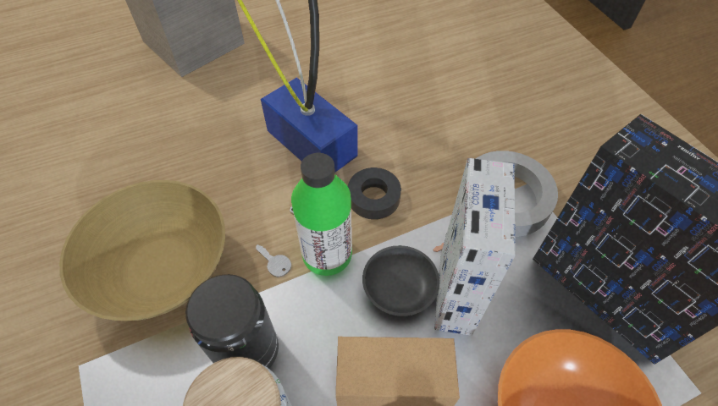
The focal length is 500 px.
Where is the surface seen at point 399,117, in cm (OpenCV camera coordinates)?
(5.6, -11.9, 69.3)

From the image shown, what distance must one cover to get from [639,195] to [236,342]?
348 mm

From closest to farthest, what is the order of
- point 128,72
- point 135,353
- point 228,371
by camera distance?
1. point 228,371
2. point 135,353
3. point 128,72

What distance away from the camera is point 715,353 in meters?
0.505

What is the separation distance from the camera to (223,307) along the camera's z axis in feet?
1.346

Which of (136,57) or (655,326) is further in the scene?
(136,57)

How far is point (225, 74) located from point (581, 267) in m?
0.553

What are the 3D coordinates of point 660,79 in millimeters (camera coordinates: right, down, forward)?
(1260, -518, 2072)

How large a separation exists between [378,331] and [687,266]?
283mm

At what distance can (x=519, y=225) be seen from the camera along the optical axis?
0.562 meters

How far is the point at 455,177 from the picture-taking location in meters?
0.634

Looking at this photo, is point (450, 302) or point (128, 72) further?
point (128, 72)

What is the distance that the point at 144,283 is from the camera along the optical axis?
0.545 meters

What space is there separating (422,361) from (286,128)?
1.080 ft

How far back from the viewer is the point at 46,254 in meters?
0.571

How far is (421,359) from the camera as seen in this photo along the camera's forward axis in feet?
1.443

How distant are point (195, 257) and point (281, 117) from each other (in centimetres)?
19.6

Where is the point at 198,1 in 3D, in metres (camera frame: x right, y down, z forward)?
(-0.220, -0.277, 0.681)

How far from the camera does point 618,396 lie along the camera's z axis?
0.462 meters

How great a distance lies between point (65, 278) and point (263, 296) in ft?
0.644

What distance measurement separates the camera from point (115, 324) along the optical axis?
1.717 ft

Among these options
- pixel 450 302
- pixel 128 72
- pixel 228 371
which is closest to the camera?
pixel 228 371

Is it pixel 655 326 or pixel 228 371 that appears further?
pixel 655 326
